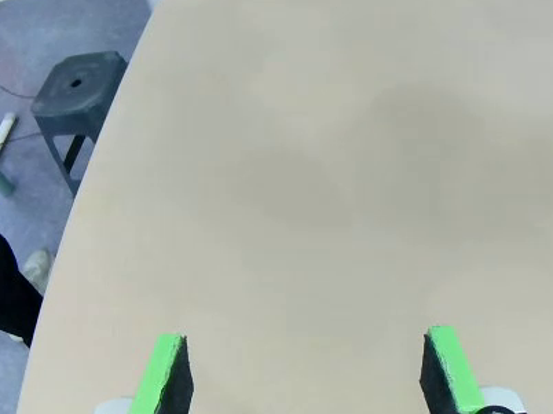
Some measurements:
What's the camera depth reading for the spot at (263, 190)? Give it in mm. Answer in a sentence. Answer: The spot at (263, 190) has a depth from the camera of 469 mm.
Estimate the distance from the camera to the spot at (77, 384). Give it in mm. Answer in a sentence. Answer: In camera coordinates, the spot at (77, 384) has a depth of 389 mm.
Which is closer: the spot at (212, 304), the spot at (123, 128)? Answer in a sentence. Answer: Of the two, the spot at (212, 304) and the spot at (123, 128), the one nearest the camera is the spot at (212, 304).
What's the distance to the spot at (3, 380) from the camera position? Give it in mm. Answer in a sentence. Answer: The spot at (3, 380) is at a depth of 1347 mm.
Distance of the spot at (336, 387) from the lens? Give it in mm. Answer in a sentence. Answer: The scene depth at the spot at (336, 387) is 358 mm.
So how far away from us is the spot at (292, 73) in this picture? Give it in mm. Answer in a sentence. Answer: In camera coordinates, the spot at (292, 73) has a depth of 556 mm.
